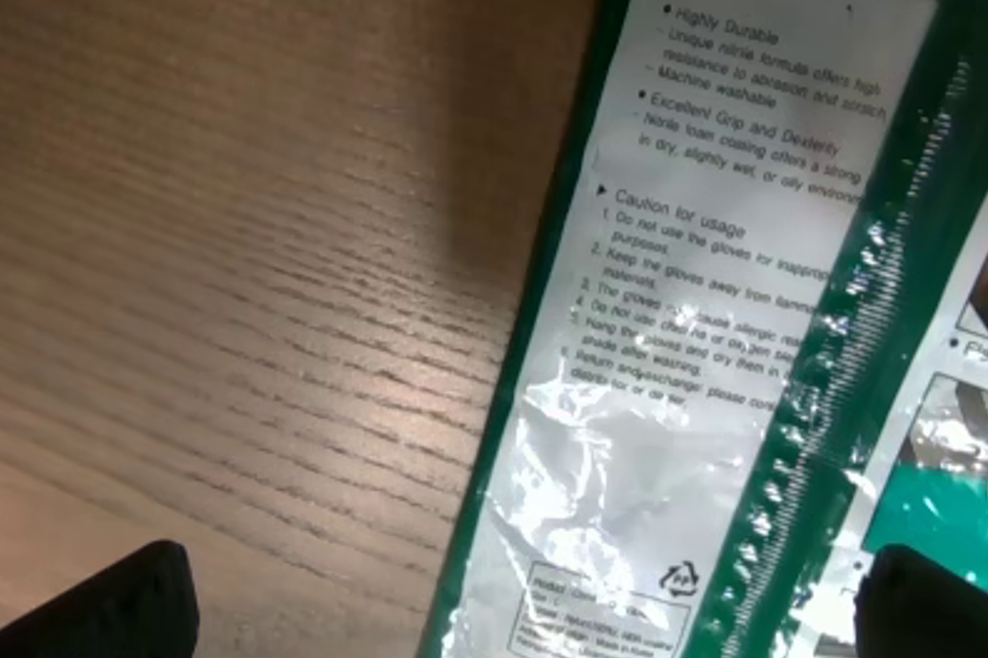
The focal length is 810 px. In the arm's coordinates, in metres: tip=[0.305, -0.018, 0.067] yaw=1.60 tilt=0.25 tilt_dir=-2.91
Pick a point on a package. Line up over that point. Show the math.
Package: at (842, 302)
Spot straight below the gripper: (534, 402)
Gap right in the image: about 0.057 m
Gap up in the image: about 0.022 m
Image right, in the arm's axes = (cos(yaw), sin(yaw)) = (cos(1.60), sin(1.60)) = (-0.029, 1.000)
Image up, in the arm's axes = (-sin(yaw), cos(yaw)) = (-1.000, -0.029)
Move = gap right * image right + gap up * image up = 0.057 * (-0.029, 1.000) + 0.022 * (-1.000, -0.029) = (-0.024, 0.056) m
New position = tip + move = (0.305, -0.018) + (-0.024, 0.056) = (0.281, 0.038) m
Distance to move = sqrt((-0.024)^2 + 0.056^2) = 0.061 m
Lined up to begin with (within 0.02 m)? 0.061 >= 0.02, so no
